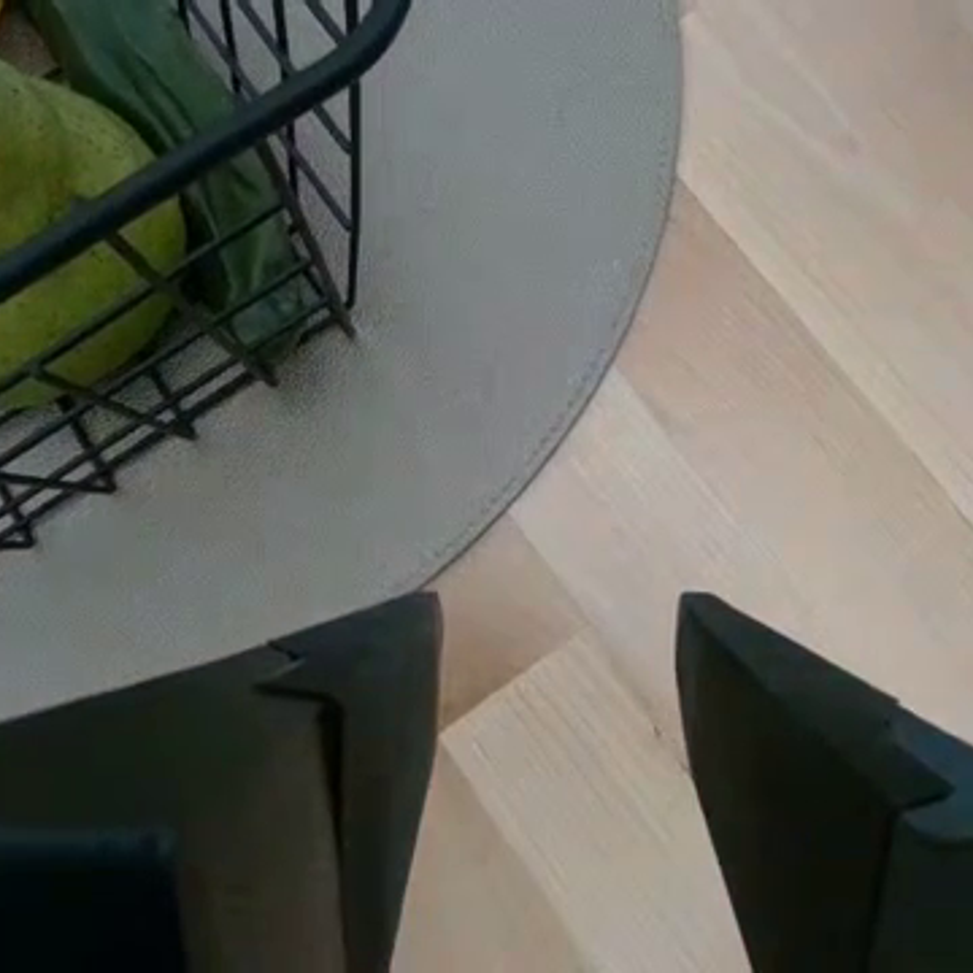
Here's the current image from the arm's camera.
Relative to the dark green vegetable near (122,50), is the camera's pointing error a rightward one?
Yes

Would at least one of these be false in the camera view: 'the dark green vegetable near (122,50) is left of the gripper', 'the gripper is right of the dark green vegetable near (122,50)'?
No

